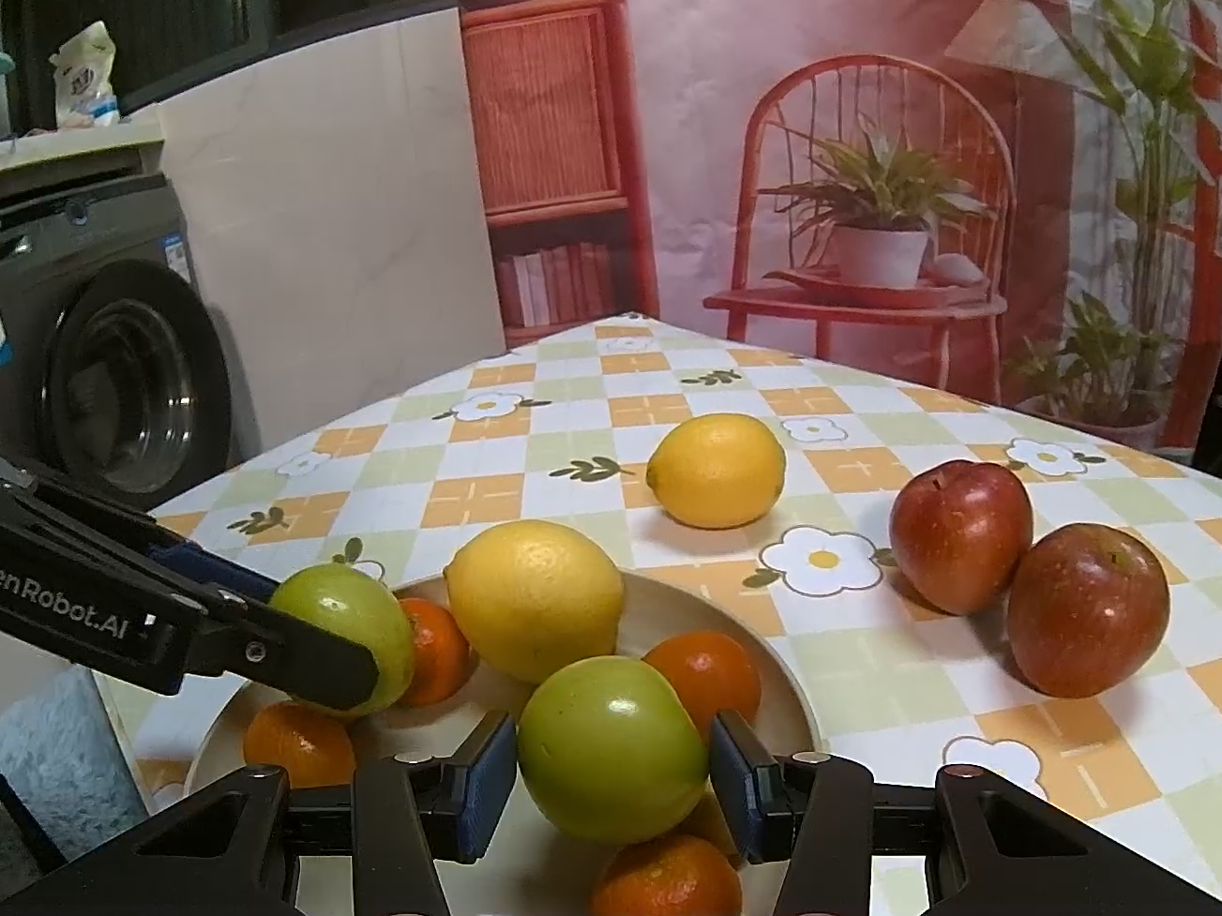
<question>How wide is the small lemon at x=716, y=471, for grasping purposes?</question>
<answer>6.5 centimetres, roughly.</answer>
<question>Range to the washing machine at x=112, y=367?</question>
<answer>Roughly 96.0 centimetres from the viewpoint.</answer>
